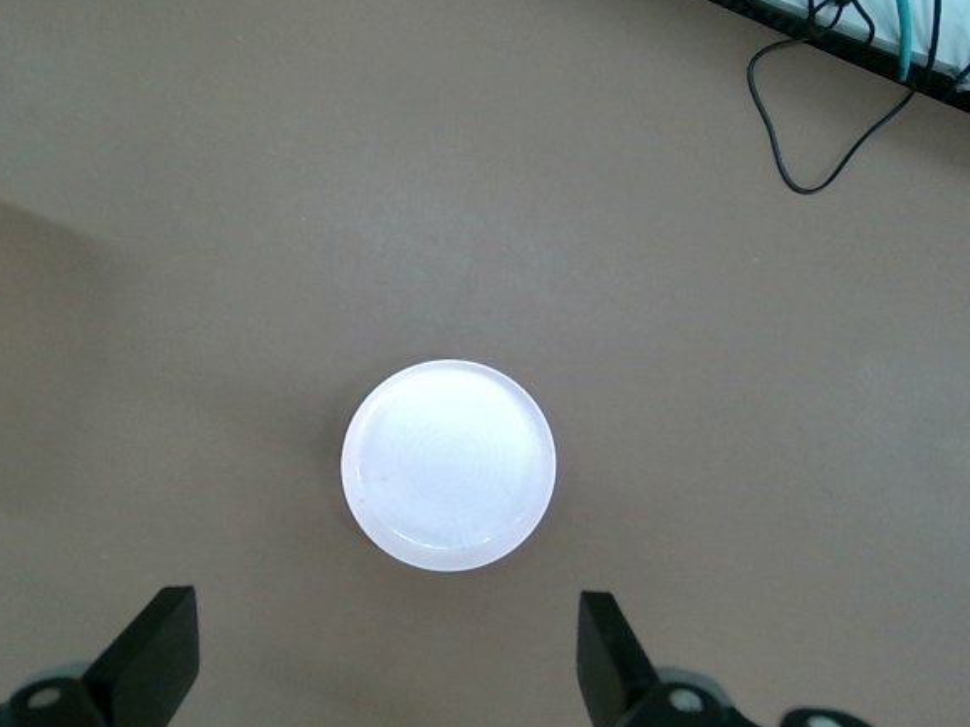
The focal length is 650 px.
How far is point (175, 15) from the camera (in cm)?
55.0
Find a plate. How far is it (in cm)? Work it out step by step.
Location: (450, 450)
Edges: (341, 465), (554, 465)
Apparent size = 554 - 341 = 213 px
Real size ~ 18.4 cm
Depth = focal length * real size / apparent size = 650 * 18.4 / 213 = 56.2 cm
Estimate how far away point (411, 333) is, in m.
0.57
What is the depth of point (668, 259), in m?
0.57
